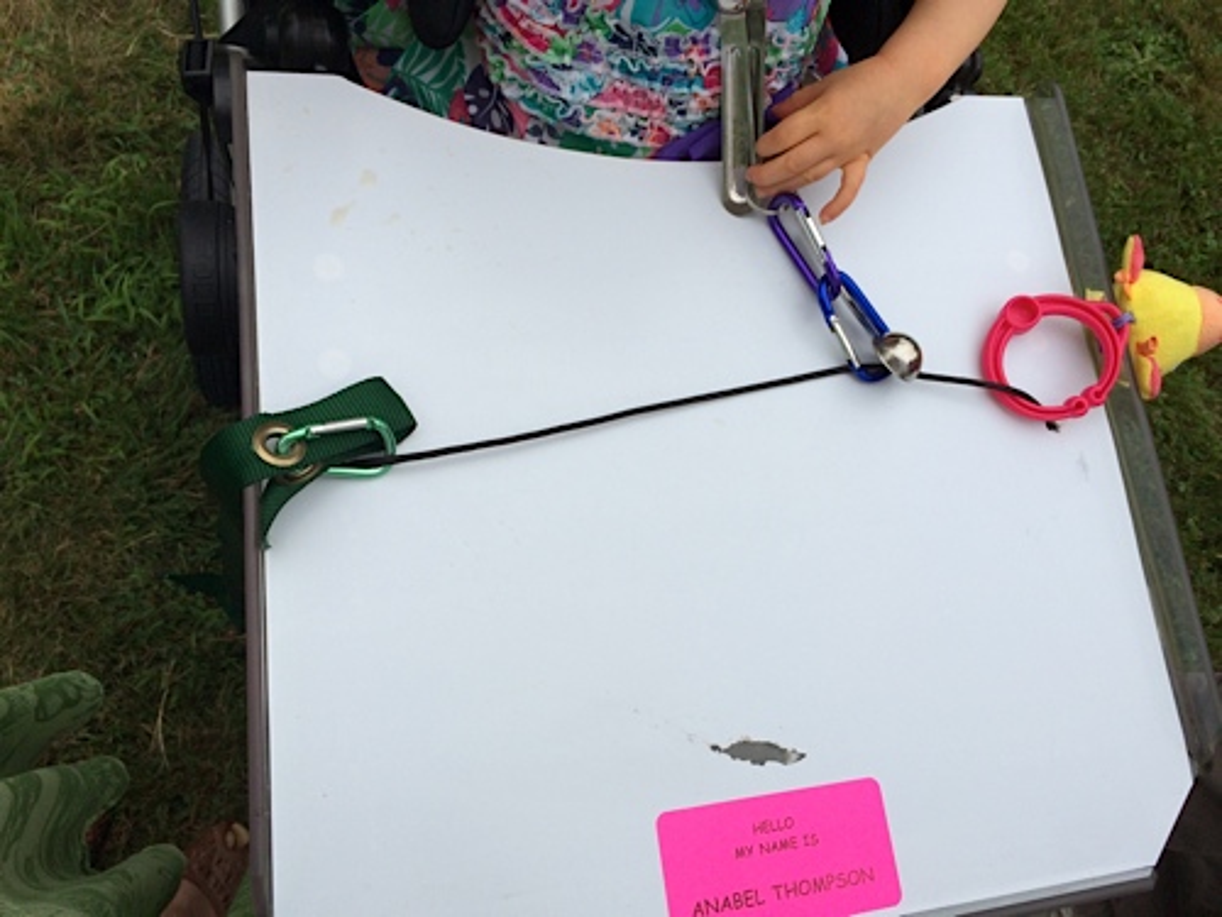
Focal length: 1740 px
Operator: Is the breadth of the green clip smaller than 1 centimeter?
Robot: Nope
Operator: how wide the pink bracelet is? Answer in a sentence.
Robot: The width across the pink bracelet works out to 6.5 centimeters.
Operator: Decide: the black elastic cord or the green clip, larger in actual size. Answer in a sentence.
Robot: When the black elastic cord is compared to the green clip, the one with the greater longest dimension is the black elastic cord.
